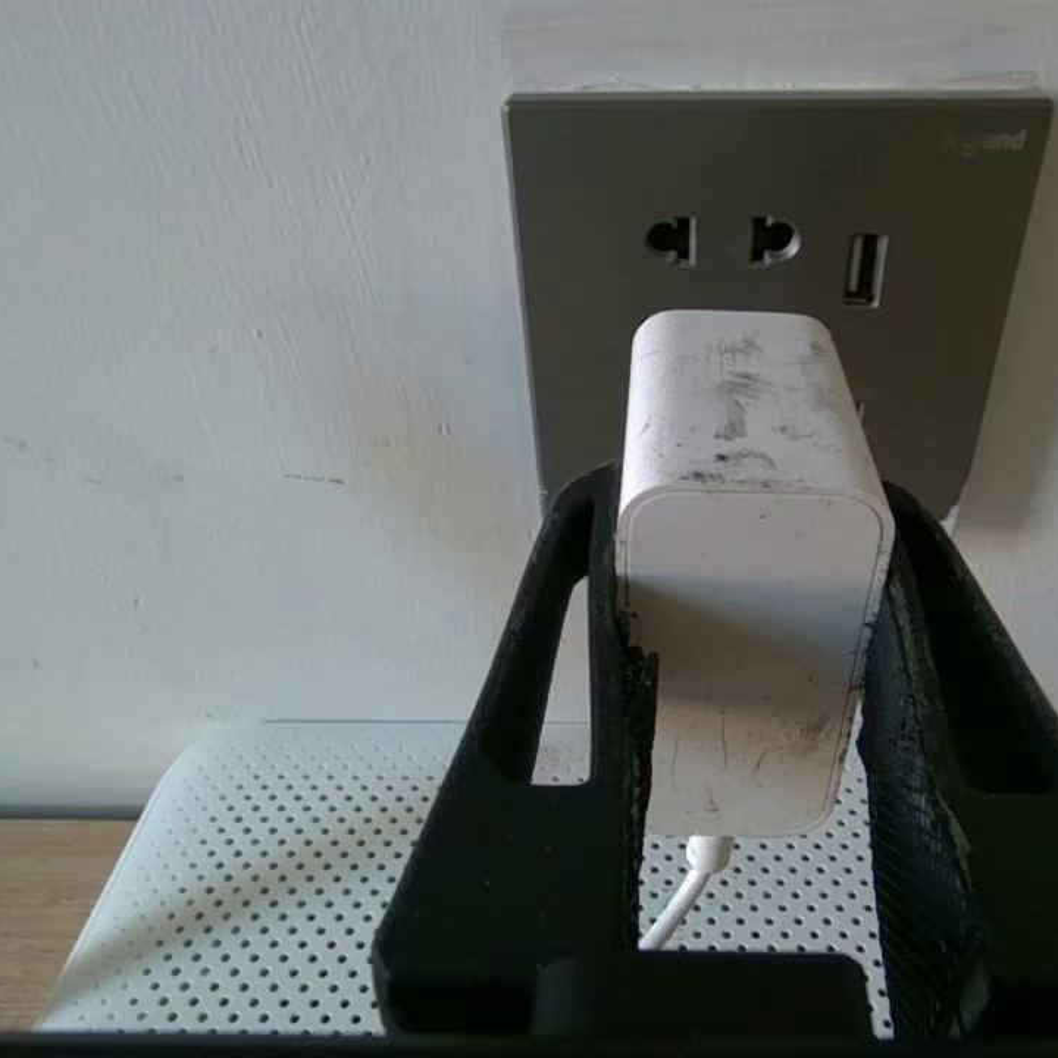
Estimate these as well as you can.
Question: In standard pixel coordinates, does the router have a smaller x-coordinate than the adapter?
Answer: Yes.

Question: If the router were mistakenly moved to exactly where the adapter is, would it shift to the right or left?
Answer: Right.

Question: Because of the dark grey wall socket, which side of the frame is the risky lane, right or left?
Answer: Right.

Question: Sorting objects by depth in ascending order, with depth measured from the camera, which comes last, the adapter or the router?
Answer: The router.

